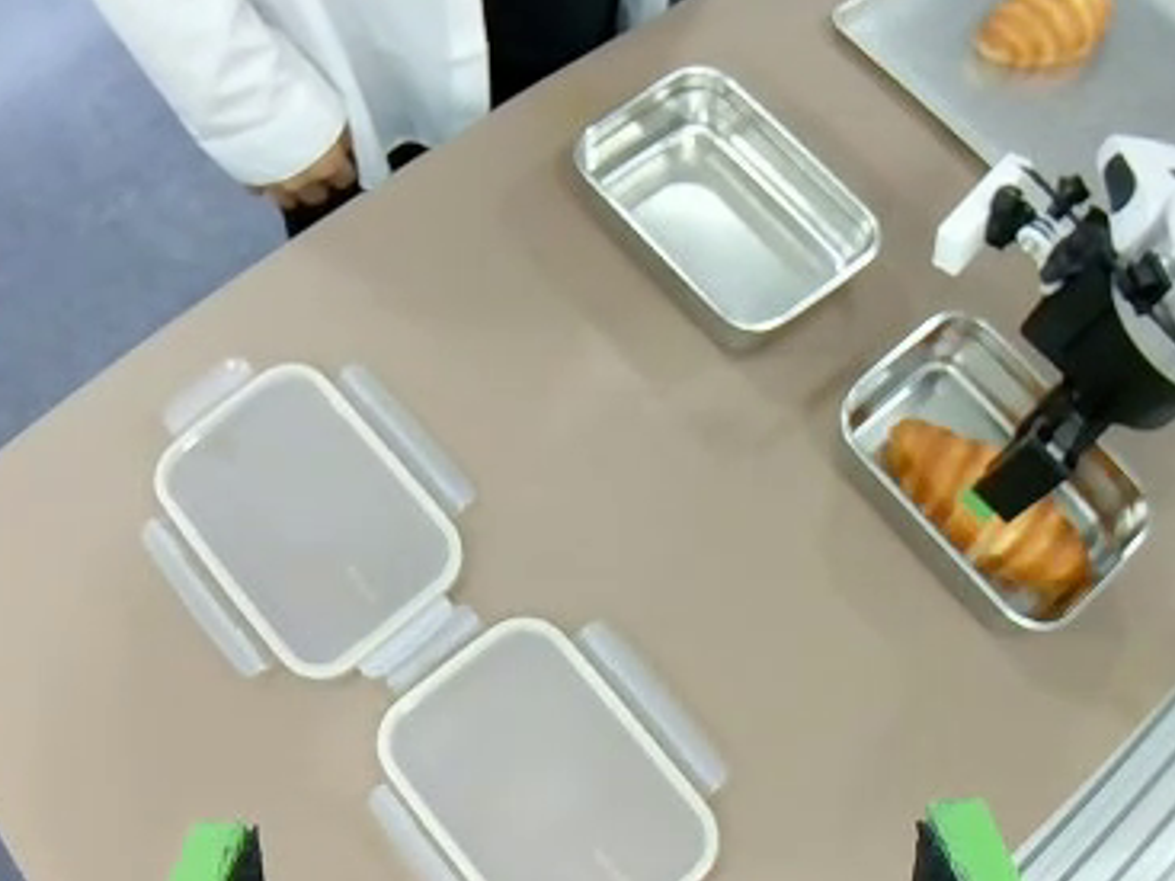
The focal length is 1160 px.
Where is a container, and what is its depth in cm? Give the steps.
Location: (744, 229)
Edges: (633, 101), (816, 303)
Size in the image = sqrt((816 - 633)^2 + (303 - 101)^2) = 273 px
True size ≈ 18.1 cm
Depth = focal length * true size / size in the image = 1160 * 18.1 / 273 = 76.9 cm
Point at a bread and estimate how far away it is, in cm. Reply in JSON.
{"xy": [1029, 552], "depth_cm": 66.1}
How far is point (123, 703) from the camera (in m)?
0.66
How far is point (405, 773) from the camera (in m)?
0.65
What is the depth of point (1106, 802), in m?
0.79
